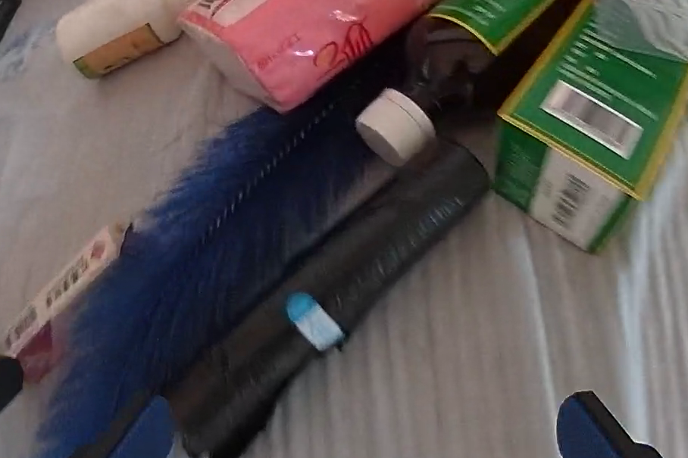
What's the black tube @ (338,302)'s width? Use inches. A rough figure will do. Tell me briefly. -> The width of the black tube @ (338,302) is 1in.
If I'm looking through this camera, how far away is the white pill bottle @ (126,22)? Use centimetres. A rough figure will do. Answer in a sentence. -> The distance between the lens and the white pill bottle @ (126,22) is 23cm.
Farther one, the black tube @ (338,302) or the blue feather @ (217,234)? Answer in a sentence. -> Of the black tube @ (338,302) and the blue feather @ (217,234), the more remote from the camera is the blue feather.
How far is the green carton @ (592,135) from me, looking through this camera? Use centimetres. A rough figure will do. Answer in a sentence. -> The z-distance from the camera to the green carton @ (592,135) is 13cm.
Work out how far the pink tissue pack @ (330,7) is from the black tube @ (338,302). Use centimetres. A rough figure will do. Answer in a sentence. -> A string stretched from the pink tissue pack @ (330,7) to the black tube @ (338,302) would measure 12cm.
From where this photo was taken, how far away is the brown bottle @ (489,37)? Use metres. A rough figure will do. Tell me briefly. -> The brown bottle @ (489,37) appears at a camera distance of 0.16m.
